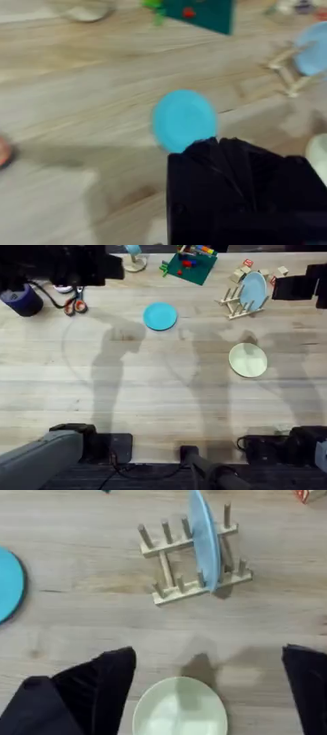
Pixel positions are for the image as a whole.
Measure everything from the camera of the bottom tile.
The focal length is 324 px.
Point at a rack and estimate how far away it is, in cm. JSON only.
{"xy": [184, 560], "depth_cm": 42.6}
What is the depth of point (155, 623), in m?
0.416
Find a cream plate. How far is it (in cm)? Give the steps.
Location: (181, 716)
Edges: (134, 710), (227, 721)
Apparent size = √((227 - 134)² + (721 - 710)²) = 94 px
Real size ≈ 11.4 cm
Distance from the camera = focal length × real size / apparent size = 324 × 11.4 / 94 = 39.3 cm
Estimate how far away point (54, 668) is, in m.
0.413
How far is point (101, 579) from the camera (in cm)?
42.8
